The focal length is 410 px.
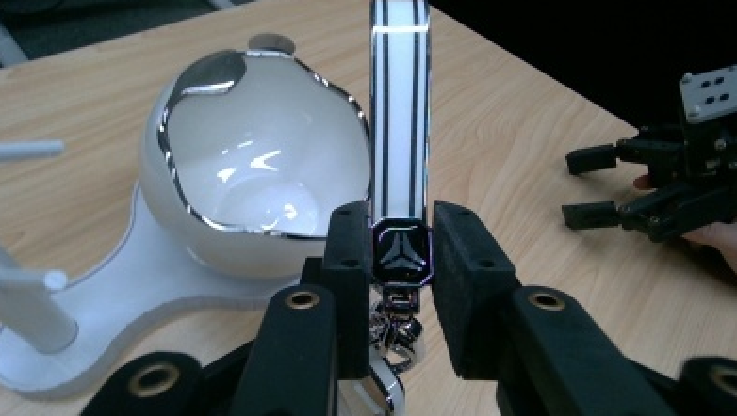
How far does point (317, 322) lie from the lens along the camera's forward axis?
0.213ft

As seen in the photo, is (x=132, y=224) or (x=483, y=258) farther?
(x=132, y=224)

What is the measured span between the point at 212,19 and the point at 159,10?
1416mm

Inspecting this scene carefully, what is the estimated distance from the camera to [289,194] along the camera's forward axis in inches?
11.39

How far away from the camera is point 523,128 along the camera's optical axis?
0.434 metres

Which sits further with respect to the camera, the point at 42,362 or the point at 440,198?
the point at 440,198

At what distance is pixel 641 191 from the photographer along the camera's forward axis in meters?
0.402

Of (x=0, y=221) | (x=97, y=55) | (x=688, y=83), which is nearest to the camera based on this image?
(x=0, y=221)

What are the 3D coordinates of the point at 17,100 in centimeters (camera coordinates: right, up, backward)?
(-28.5, 8.7, -32.6)

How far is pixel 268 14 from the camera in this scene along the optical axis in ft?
1.566

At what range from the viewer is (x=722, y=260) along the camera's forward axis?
1.204ft

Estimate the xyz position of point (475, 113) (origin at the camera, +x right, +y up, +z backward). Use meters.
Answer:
(0.113, 0.099, -0.434)

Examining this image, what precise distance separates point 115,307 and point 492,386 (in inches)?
9.08

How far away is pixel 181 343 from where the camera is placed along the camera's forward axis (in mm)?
236

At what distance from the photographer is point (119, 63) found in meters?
0.376

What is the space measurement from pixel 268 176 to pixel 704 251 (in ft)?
1.254

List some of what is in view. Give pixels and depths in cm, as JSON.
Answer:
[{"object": "key strap", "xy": [400, 110], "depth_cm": 10.4}, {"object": "white egg-shaped bowl", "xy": [244, 166], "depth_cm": 28.0}]

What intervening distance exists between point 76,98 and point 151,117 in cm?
20.1
